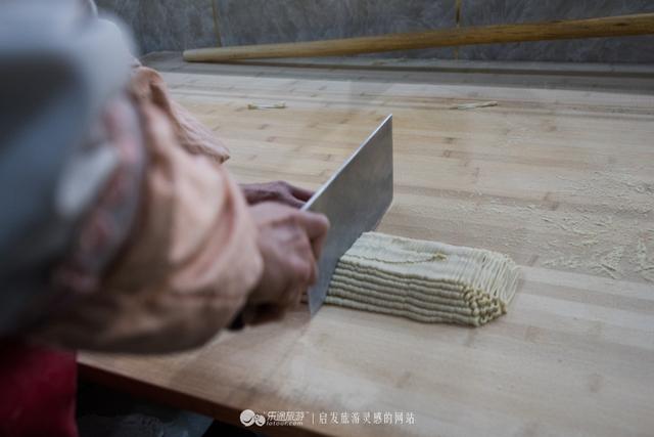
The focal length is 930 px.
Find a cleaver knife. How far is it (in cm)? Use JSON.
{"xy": [352, 204], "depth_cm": 83.5}
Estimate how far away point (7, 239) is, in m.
0.425
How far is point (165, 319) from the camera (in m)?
0.477
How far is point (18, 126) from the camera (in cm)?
42.9
